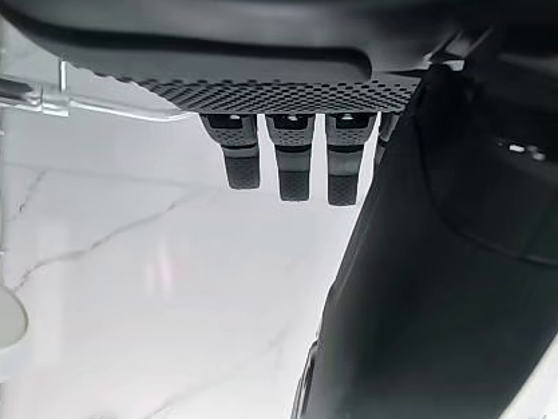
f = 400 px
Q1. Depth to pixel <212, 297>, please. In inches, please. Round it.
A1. 38 inches

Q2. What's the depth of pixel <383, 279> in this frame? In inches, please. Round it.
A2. 3 inches

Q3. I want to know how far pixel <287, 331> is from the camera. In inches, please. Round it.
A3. 43 inches

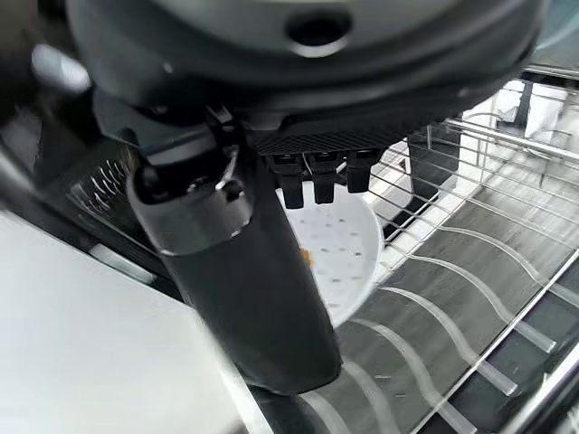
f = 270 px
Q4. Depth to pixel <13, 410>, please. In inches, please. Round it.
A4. 12 inches

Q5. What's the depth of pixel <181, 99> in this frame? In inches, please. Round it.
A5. 2 inches

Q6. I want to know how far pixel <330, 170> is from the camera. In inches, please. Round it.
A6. 6 inches

